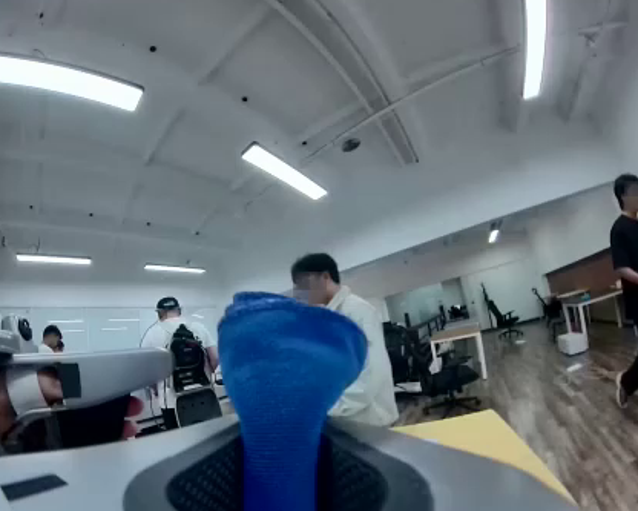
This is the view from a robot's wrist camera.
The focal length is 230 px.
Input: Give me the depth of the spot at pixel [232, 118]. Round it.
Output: roughly 103 inches
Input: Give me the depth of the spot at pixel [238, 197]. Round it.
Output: roughly 160 inches
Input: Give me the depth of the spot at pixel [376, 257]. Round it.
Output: roughly 150 inches
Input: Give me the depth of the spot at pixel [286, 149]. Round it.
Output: roughly 130 inches
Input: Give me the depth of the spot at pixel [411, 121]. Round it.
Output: roughly 116 inches
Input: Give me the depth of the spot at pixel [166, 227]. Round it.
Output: roughly 163 inches
